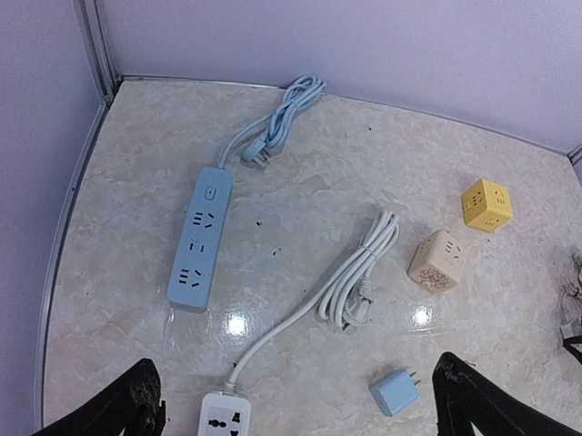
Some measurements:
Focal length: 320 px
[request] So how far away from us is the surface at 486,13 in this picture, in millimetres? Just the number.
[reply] 378
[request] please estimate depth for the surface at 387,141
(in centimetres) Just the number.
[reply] 51
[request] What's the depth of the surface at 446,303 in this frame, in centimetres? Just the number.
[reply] 40
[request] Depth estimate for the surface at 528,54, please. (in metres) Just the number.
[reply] 0.43
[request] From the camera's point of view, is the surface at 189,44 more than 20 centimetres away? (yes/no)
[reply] yes
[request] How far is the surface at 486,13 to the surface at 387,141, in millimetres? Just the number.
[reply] 288
